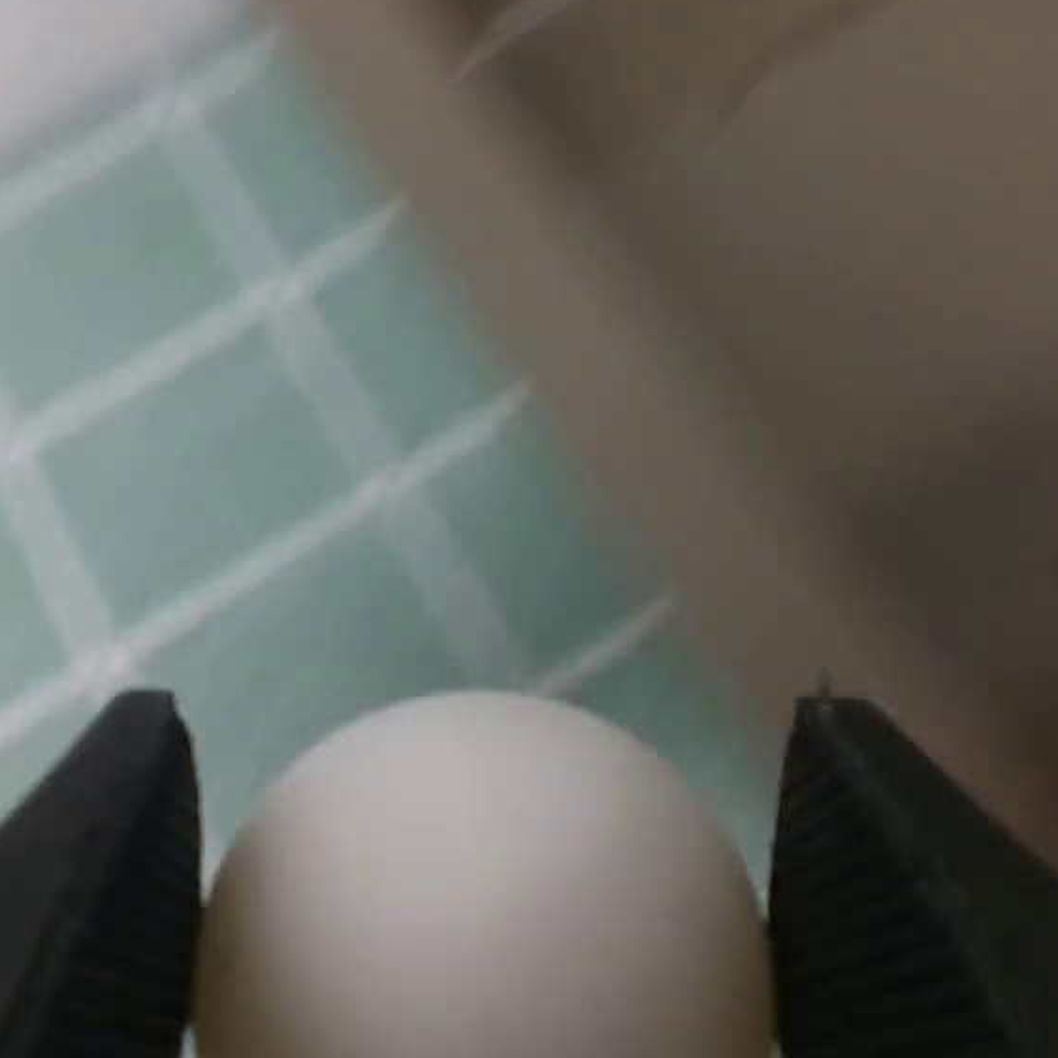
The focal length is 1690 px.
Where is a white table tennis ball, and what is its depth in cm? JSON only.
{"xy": [484, 895], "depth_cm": 10.1}
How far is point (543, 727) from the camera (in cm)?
11.3
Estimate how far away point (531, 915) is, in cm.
10.1
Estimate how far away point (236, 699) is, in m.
0.227
